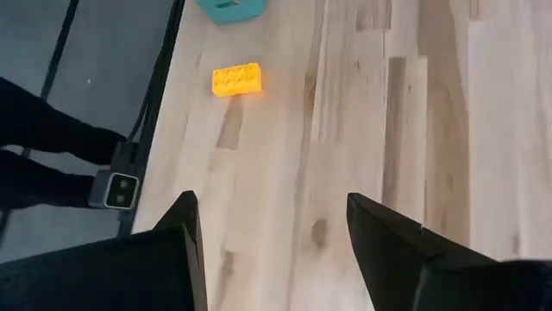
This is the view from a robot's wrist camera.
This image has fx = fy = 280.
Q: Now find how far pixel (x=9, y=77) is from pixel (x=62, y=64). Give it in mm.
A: Straight line: 435 millimetres.
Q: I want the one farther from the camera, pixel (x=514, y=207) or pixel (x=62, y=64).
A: Pixel (x=62, y=64) is further away.
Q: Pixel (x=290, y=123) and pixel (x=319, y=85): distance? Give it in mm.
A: 62 millimetres or so.
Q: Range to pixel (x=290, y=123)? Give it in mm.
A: The depth is 359 millimetres.
